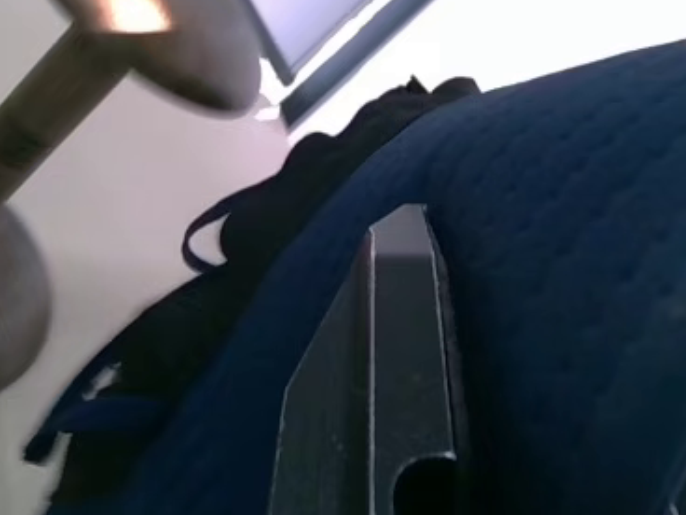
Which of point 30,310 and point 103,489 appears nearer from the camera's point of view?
point 103,489

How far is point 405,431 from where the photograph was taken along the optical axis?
6.2cm

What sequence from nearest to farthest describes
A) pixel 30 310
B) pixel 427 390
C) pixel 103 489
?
1. pixel 427 390
2. pixel 103 489
3. pixel 30 310

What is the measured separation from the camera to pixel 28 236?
391 mm

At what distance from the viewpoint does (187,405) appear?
0.127 metres

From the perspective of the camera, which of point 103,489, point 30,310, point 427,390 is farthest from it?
point 30,310

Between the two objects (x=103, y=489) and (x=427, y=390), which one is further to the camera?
(x=103, y=489)

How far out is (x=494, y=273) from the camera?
3.18 inches

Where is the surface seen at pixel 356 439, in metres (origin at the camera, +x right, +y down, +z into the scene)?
(0.001, 0.015, 0.063)

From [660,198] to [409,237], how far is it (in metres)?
0.029

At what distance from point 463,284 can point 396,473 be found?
29 mm

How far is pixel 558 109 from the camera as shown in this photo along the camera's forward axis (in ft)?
0.305

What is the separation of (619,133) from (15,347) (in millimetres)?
324

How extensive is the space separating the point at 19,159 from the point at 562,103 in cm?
24.9

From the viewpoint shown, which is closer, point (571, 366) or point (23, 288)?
point (571, 366)

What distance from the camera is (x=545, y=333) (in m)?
0.071

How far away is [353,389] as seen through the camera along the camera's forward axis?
6.7 cm

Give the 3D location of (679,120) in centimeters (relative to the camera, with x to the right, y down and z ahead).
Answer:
(3.5, -1.4, 7.6)

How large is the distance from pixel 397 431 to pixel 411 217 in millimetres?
39

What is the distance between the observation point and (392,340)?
0.070 metres

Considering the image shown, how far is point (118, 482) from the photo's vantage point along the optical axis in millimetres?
127

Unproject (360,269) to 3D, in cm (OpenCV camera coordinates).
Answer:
(0.2, 0.1, 8.0)
